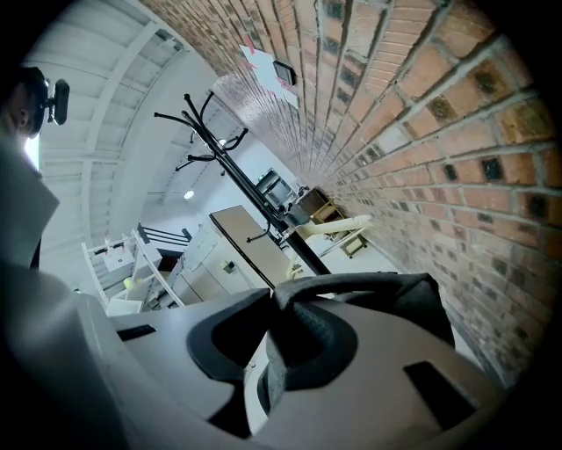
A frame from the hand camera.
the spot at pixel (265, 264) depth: 6.5 feet
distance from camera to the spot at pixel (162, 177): 13.3 feet
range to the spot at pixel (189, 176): 16.5 feet
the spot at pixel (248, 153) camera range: 16.8 feet
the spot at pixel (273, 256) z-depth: 7.3 feet
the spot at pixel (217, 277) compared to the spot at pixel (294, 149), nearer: The spot at pixel (294, 149)
